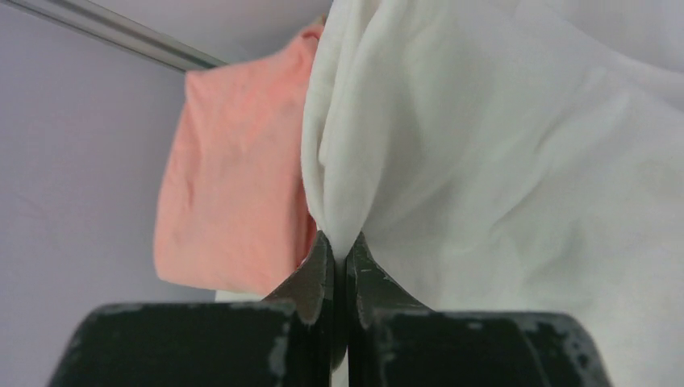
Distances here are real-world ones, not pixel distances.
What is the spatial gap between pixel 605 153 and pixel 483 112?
68 mm

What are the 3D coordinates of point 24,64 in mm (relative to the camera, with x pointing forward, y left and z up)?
(366, 341, 138)

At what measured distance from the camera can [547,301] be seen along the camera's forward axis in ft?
0.62

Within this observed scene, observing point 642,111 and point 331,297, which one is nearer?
point 331,297

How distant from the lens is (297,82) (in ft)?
0.81

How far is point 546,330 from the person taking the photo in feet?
0.10

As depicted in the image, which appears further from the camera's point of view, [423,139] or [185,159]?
[185,159]

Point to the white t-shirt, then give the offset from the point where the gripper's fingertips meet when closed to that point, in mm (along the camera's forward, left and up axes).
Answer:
(500, 144), offset (48, -89, 47)

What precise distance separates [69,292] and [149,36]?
0.32 m

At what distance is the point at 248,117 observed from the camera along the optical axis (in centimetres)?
28.4

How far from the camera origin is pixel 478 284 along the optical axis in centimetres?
19.8

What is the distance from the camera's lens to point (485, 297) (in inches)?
7.72

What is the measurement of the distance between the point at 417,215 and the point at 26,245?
431 millimetres

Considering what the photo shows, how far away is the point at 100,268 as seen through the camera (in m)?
0.43

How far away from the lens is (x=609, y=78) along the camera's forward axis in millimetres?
186

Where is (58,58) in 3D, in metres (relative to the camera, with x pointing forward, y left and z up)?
(0.386, 0.323, 0.153)

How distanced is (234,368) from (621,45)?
26.2cm
